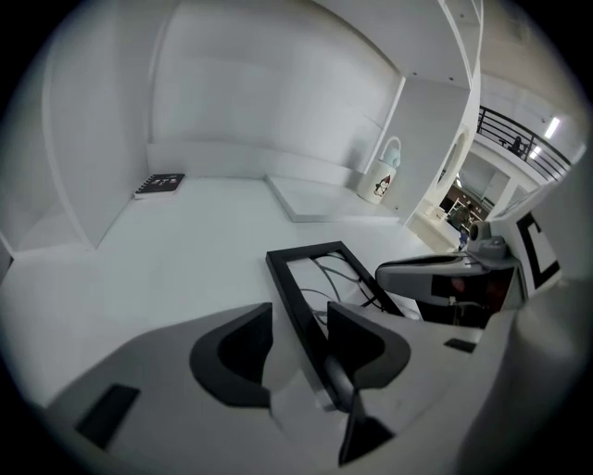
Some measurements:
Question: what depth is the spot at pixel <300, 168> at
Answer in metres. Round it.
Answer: 0.37 m

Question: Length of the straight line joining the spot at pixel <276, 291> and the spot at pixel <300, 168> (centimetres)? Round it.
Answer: 35 cm

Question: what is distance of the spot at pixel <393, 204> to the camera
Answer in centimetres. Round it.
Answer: 43 cm

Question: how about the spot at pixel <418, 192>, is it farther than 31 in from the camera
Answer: No

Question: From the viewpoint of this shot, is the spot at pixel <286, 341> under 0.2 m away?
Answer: Yes

